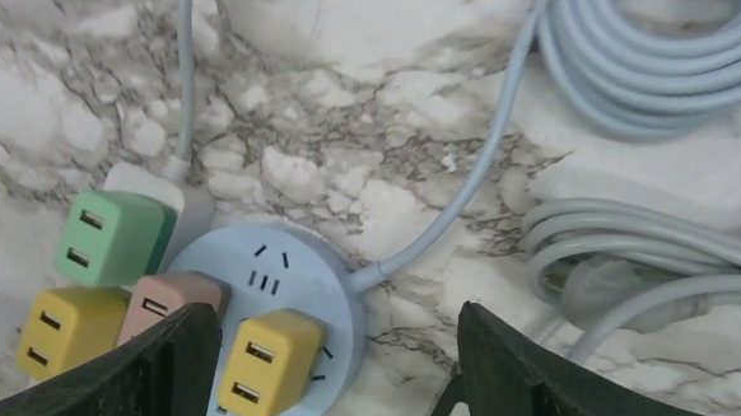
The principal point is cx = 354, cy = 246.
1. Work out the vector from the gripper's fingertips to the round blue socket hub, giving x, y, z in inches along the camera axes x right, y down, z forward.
-1.2, -0.3, 4.7
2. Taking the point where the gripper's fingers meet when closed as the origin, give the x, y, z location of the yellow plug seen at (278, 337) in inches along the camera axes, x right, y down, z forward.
-1.0, 0.7, 2.8
